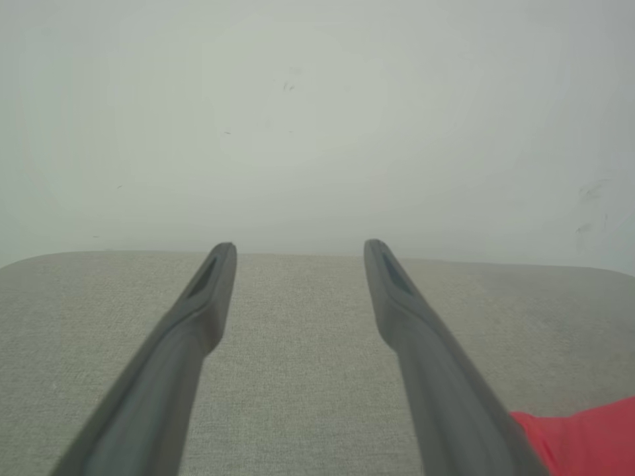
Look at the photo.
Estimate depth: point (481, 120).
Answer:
64.4 centimeters.
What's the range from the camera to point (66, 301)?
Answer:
35.4 centimeters.
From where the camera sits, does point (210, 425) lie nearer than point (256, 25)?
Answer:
Yes.
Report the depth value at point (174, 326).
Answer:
7.2 centimeters.
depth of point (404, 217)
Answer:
70.9 centimeters.
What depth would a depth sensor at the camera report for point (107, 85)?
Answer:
53.9 centimeters.
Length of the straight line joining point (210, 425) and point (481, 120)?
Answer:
68.8 centimeters.
